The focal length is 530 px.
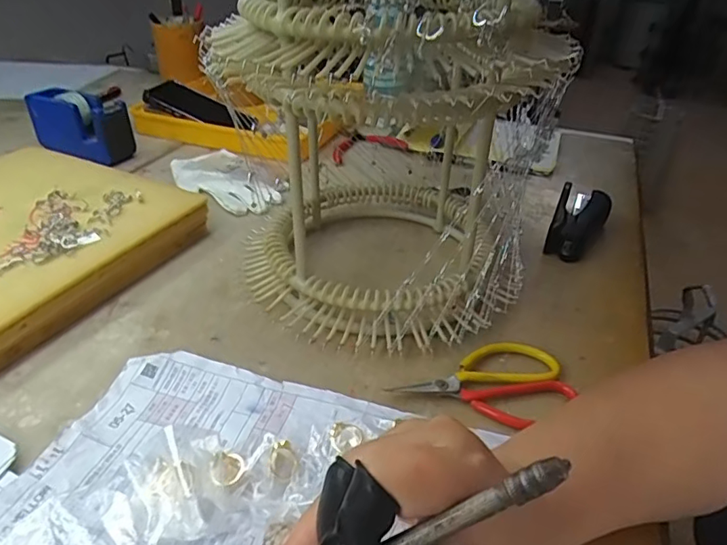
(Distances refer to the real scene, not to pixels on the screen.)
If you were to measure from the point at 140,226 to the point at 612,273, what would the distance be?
44.1 centimetres

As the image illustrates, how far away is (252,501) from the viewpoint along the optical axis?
29.0 cm

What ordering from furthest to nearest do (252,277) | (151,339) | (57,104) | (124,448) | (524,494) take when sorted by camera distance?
(57,104), (252,277), (151,339), (124,448), (524,494)

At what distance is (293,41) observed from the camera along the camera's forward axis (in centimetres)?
32.5

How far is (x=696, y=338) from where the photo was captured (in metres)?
1.042

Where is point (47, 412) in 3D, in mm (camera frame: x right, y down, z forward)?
(-209, 93, 354)

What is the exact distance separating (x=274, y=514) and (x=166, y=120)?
617 mm

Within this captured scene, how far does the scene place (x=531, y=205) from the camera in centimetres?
60.4

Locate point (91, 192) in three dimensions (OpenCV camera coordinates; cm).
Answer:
(-26.5, -7.8, 52.0)

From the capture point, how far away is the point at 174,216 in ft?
1.637

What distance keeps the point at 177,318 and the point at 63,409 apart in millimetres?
107

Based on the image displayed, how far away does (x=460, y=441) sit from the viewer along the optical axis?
19.9cm

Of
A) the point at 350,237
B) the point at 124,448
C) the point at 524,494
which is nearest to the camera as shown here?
the point at 524,494

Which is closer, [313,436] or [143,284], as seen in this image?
[313,436]

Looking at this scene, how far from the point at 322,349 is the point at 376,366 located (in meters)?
0.043

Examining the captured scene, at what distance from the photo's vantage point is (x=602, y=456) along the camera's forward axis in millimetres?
255

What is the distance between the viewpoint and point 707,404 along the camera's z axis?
274 mm

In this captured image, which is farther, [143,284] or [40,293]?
[143,284]

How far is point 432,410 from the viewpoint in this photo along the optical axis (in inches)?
14.22

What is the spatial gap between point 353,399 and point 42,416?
20.4cm

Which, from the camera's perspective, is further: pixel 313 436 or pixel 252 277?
pixel 252 277

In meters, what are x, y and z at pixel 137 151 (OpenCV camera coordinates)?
(-0.299, -0.160, 0.707)

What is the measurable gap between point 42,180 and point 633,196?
647 millimetres
